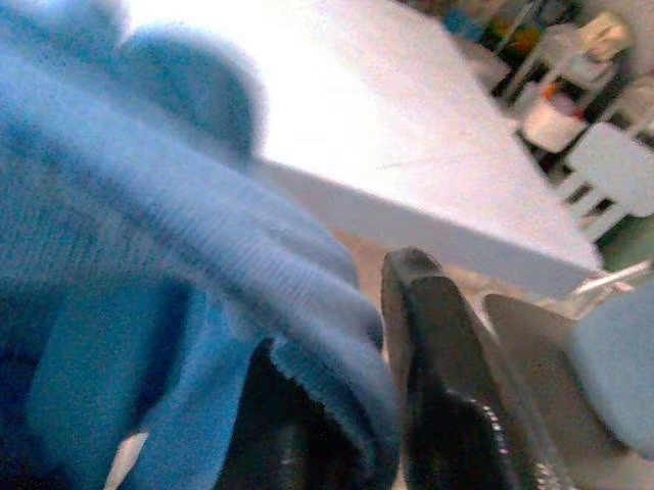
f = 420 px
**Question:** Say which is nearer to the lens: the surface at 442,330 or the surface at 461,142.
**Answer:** The surface at 442,330.

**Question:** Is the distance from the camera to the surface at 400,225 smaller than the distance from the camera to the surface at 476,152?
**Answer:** Yes.

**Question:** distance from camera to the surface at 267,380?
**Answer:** 2.4 inches.

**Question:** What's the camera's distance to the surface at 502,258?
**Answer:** 13.0 inches.

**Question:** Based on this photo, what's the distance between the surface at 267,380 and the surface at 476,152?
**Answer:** 16.5 inches.

